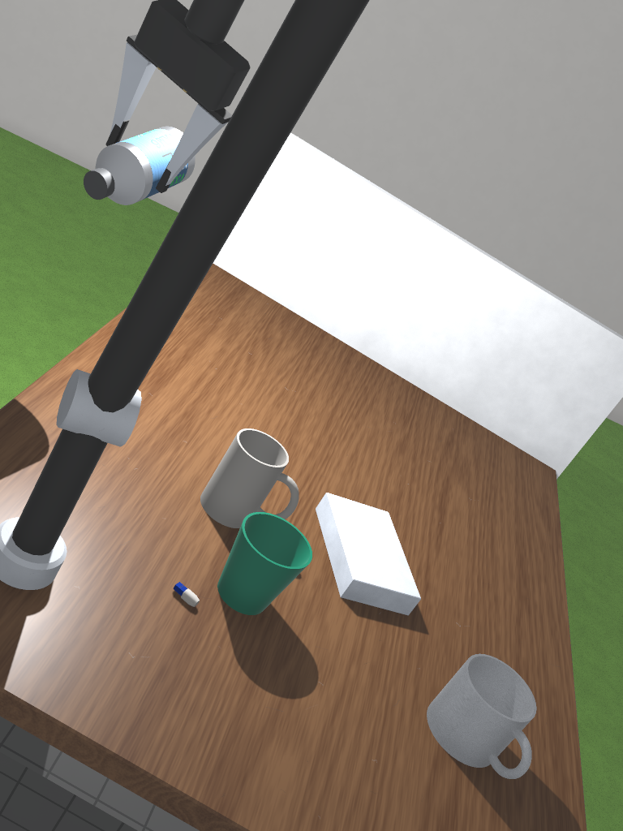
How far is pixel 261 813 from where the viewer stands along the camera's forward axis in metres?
0.827

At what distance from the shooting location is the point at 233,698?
919mm

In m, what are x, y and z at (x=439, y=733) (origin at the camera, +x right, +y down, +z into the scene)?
(0.135, 0.336, 1.016)

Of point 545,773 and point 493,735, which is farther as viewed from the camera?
point 545,773

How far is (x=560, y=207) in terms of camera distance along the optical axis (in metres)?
3.945

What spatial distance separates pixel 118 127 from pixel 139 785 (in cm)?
65.5

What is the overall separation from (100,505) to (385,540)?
0.376 m

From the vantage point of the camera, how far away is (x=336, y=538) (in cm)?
118.9

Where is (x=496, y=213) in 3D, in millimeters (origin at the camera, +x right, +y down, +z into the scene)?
(757, -827, 3940)

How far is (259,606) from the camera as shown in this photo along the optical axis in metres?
1.021

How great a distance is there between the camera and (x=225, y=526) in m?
1.135

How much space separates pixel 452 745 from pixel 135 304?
22.74 inches

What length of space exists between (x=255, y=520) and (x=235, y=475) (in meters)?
0.087

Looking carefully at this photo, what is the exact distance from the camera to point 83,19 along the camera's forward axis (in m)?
3.442

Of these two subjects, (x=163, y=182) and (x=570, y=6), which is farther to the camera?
(x=570, y=6)

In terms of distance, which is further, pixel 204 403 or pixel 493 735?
pixel 204 403

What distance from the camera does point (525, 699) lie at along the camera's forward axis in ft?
3.405
